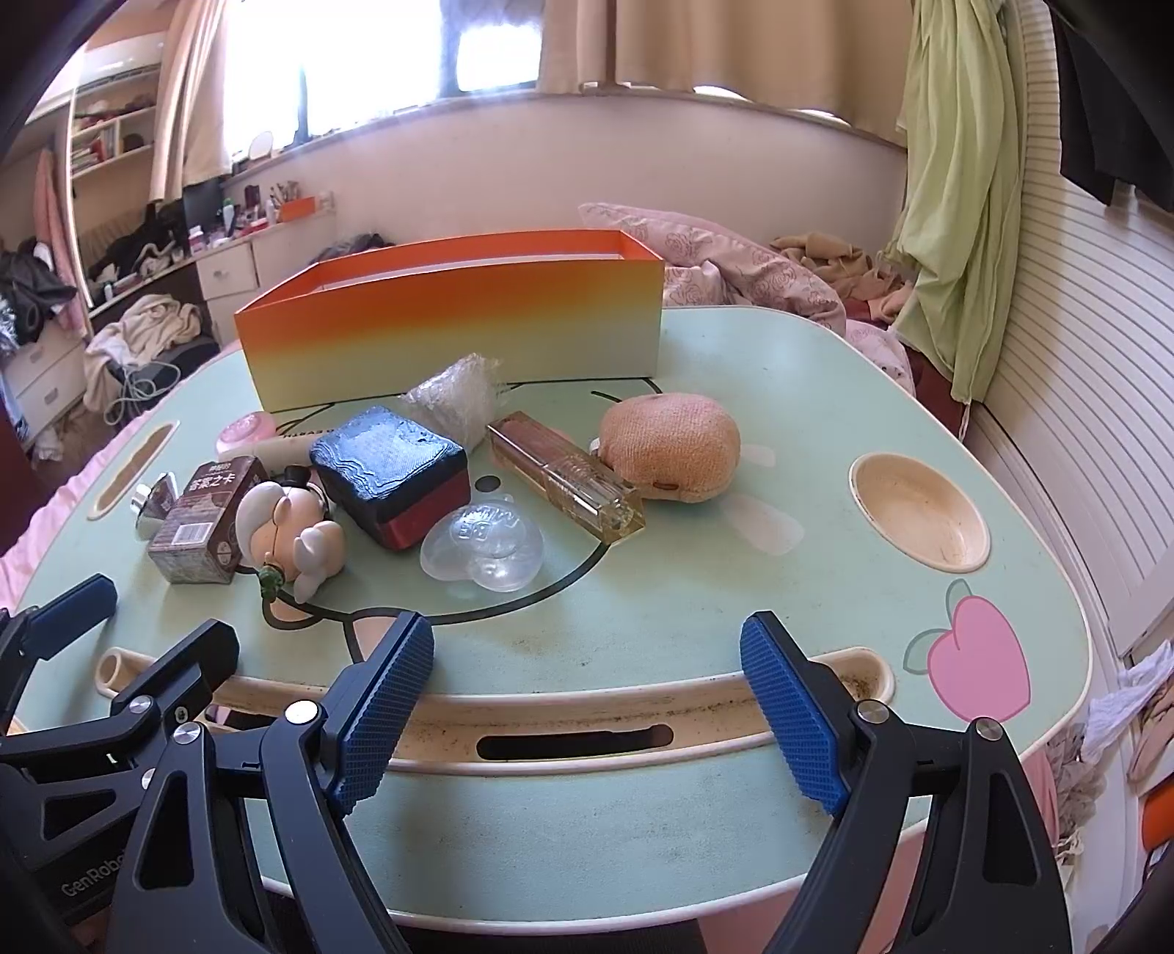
### Moving the peach pouch horizontally to reach the black block near (393, 470): right or left? Format: JSON
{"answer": "left"}

### With the long tray groove as the fixed target, is the peach pouch moved down or up in the image? Format: JSON
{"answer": "down"}

### For the orange-to-cream box near (456, 331) to reach the brown card pack, which depth direction relative to the camera is needed: farther or closer? Format: JSON
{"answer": "closer"}

